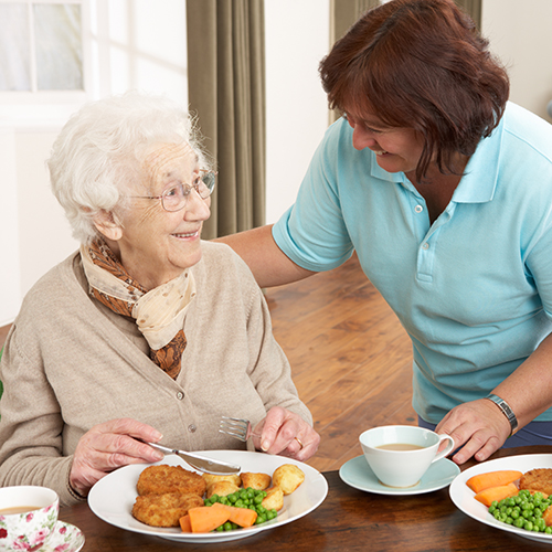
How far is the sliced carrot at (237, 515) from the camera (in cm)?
168.6
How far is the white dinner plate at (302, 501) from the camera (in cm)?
175.1
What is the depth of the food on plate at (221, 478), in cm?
179.3
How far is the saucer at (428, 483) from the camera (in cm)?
179.0
